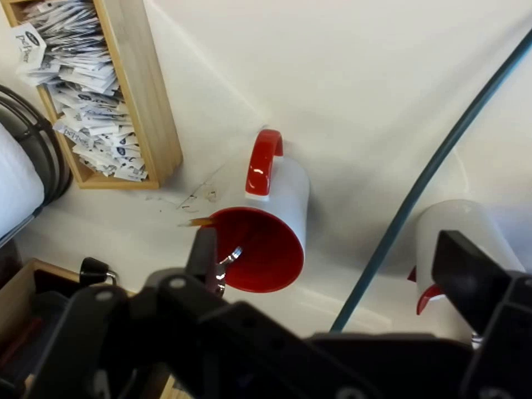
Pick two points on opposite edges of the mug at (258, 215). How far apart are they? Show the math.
Real span ≈ 13.7 cm
Edges: (253, 292), (265, 129)
Span in the image = √((265 - 253)² + (292 - 129)²) = 163 px
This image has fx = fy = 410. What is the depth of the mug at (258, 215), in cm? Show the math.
Distance from the camera = focal length · real span / span in the image = 410 · 13.7 / 163 = 34.5 cm
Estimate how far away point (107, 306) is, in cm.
10.2
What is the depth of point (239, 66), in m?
0.362
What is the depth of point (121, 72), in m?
0.325
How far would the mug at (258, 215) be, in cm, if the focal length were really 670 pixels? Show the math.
Distance from the camera = focal length · real span / span in the image = 670 · 13.7 / 163 = 56.3 cm
